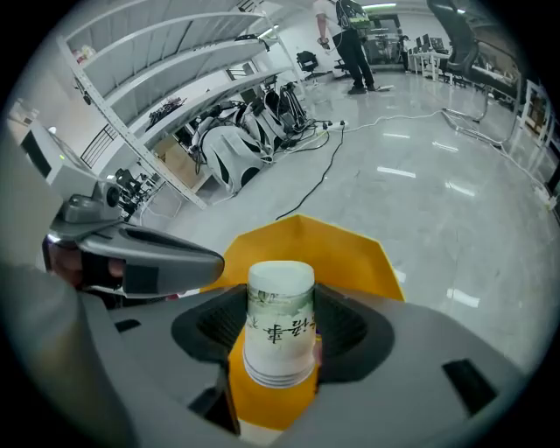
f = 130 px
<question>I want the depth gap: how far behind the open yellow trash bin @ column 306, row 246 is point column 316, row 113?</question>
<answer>roughly 104.8 centimeters</answer>
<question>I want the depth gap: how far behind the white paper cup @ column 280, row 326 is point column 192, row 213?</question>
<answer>roughly 96.5 centimeters</answer>
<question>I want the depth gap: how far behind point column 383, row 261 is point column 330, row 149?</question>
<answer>roughly 62.3 centimeters</answer>
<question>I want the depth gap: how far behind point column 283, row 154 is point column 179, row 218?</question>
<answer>roughly 23.1 centimeters</answer>
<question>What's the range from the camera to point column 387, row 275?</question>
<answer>roughly 9.5 centimeters</answer>
